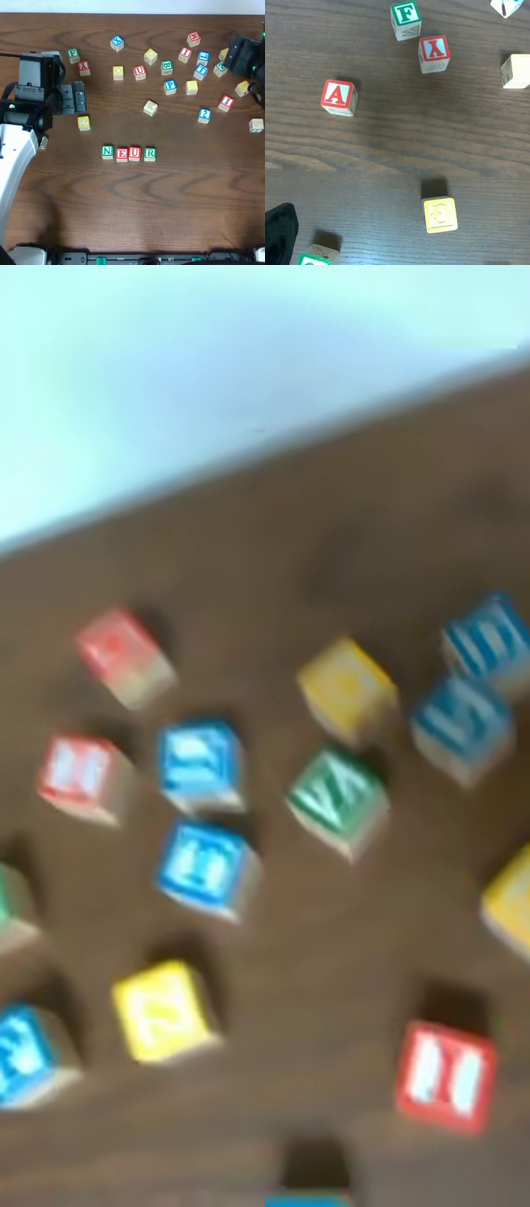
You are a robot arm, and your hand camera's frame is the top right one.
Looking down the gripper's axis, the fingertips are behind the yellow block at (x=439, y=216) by 10.1 cm.
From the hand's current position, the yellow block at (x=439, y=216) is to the right.
